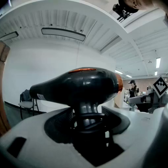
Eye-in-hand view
Prompt: what depth is point <68, 46> at
Give it in m.
Response: 1.44 meters

Prompt: what depth is point <52, 48> at
Give it in m.
Response: 1.24 meters

Prompt: what depth is point <54, 59> at
Give it in m.
Response: 1.29 meters

Prompt: what depth is point <124, 90> at
Give it in m.
Response: 1.25 meters

Prompt: what depth is point <77, 65> at
Give it in m.
Response: 1.56 meters

Prompt: what depth is point <113, 59> at
Give it in m.
Response: 2.23 meters

Prompt: Distance, point <68, 46> to point <113, 59>? Give it in m.
Response: 2.27 meters

Prompt: What is the distance between the camera and point <95, 54>? Give it in m.
Response: 1.82 meters

